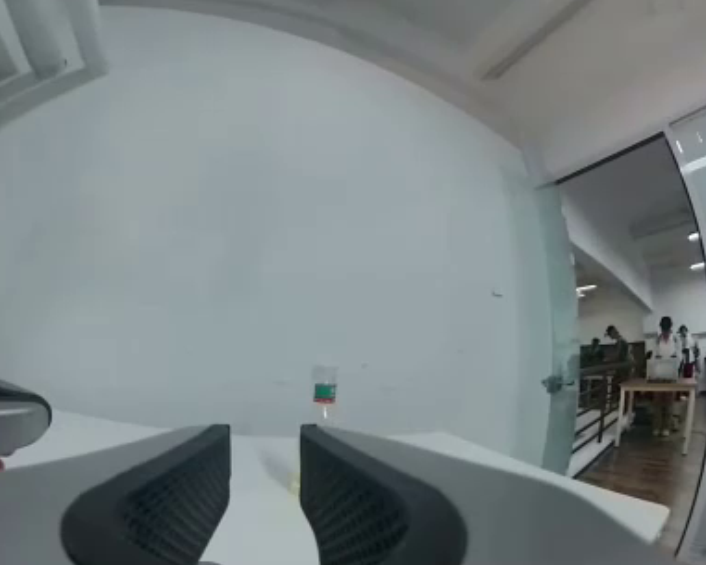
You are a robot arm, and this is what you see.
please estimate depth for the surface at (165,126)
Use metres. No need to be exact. Around 0.66 metres.
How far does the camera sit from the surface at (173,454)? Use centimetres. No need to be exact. Around 6 centimetres.
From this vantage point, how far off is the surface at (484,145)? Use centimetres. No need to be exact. Around 150 centimetres.
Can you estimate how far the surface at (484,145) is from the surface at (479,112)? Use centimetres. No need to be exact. Around 65 centimetres.
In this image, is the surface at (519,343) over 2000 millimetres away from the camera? No.
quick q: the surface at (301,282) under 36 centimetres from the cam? No.
